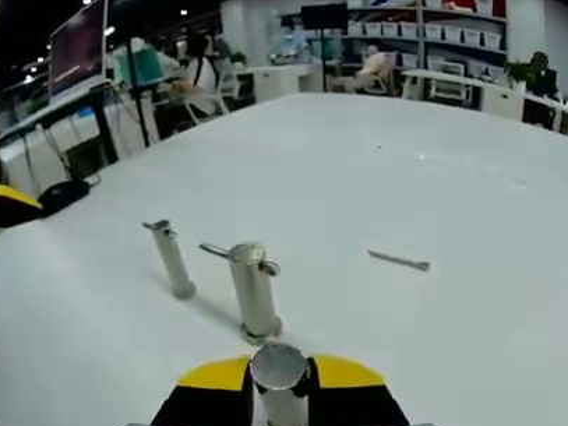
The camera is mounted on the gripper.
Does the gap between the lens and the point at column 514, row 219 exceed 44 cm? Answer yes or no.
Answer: no
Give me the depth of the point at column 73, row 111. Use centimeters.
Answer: approximately 56.7 cm
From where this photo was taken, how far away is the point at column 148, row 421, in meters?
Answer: approximately 0.121 m
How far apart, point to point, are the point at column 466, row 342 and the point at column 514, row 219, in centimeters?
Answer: approximately 19.4 cm
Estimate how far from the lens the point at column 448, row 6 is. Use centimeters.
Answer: approximately 344.5 cm
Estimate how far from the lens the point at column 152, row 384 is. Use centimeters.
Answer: approximately 14.4 cm
